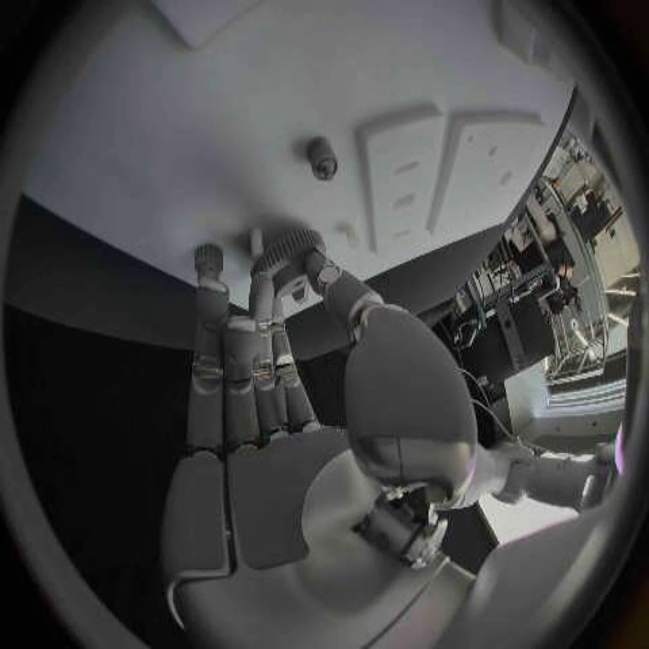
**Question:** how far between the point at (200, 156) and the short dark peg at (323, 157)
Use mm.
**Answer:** 62 mm

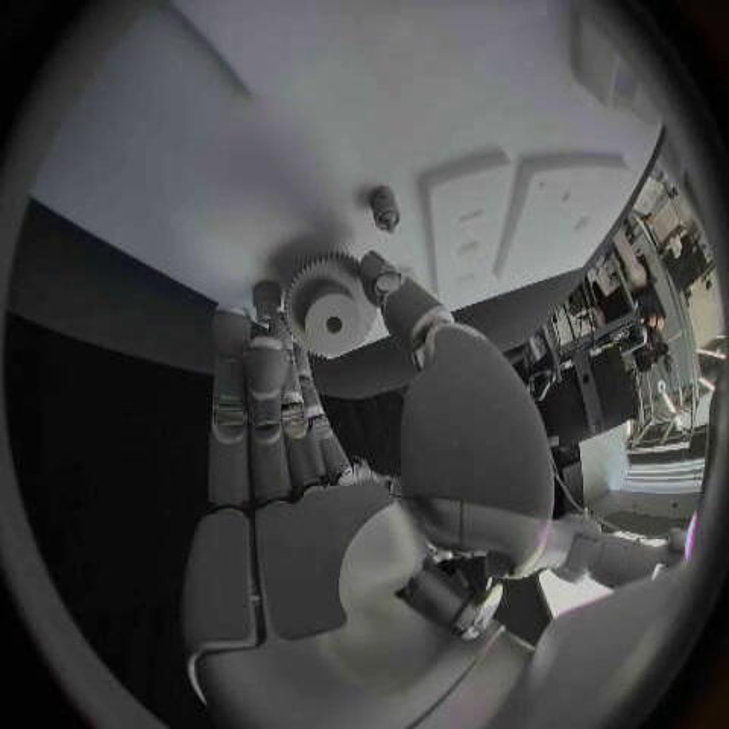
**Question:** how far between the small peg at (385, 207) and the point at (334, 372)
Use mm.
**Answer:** 310 mm

